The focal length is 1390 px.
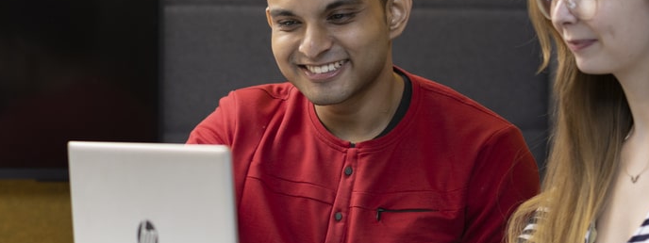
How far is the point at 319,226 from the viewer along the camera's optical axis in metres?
2.23

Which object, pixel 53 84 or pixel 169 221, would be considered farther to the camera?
pixel 53 84

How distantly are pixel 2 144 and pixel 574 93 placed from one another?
122cm

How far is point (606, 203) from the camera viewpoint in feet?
5.80

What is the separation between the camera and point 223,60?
2.85 meters

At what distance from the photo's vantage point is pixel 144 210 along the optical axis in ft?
5.12

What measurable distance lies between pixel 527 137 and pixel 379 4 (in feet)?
2.66

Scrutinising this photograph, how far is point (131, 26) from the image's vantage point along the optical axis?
268cm

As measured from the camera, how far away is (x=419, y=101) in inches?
91.4

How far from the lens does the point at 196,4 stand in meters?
2.85

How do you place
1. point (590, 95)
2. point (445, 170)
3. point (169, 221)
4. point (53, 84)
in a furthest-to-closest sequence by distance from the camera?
point (53, 84) → point (445, 170) → point (590, 95) → point (169, 221)

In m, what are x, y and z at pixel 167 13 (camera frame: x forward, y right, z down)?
(2.83, -0.32, -0.22)

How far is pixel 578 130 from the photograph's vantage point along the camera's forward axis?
1817mm

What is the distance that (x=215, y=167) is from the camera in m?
1.44

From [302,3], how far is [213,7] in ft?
2.04

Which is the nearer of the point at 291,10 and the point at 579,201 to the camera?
the point at 579,201

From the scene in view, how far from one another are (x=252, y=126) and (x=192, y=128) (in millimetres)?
508

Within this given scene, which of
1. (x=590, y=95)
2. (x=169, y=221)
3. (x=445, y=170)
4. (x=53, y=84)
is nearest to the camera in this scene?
(x=169, y=221)

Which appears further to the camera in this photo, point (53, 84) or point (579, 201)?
point (53, 84)

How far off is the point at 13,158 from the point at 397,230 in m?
0.84

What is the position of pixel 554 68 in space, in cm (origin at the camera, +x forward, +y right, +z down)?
(299, 49, -11)

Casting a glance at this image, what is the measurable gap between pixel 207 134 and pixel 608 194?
830mm

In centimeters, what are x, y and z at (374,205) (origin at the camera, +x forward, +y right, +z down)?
(221, 8, 13)
